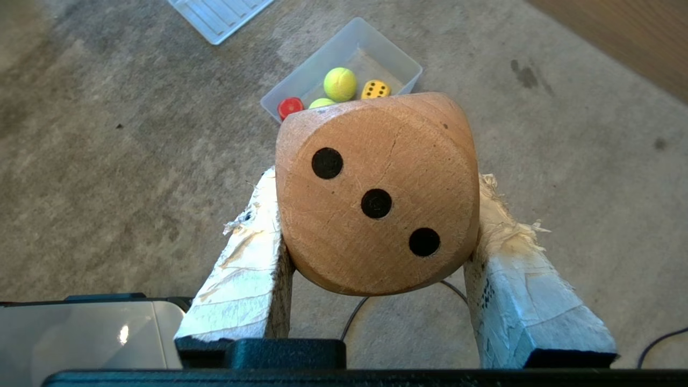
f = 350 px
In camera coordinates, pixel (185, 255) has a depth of 66.5 centimetres.
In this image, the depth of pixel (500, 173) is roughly 67.2 centimetres.
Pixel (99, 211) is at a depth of 69.4 centimetres.
